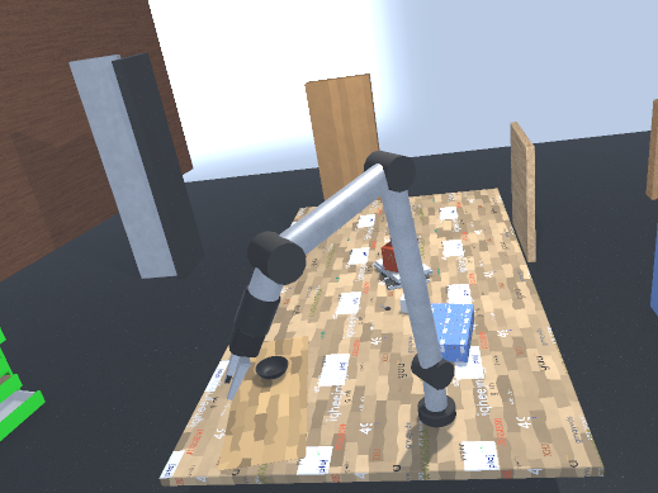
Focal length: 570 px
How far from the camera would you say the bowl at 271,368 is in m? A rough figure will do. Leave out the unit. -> 1.7
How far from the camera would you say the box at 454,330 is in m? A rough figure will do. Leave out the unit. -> 1.6
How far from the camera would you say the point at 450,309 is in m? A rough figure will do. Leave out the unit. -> 1.7
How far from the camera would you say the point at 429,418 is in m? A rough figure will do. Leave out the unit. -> 1.3
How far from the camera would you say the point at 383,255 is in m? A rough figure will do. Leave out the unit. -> 2.1
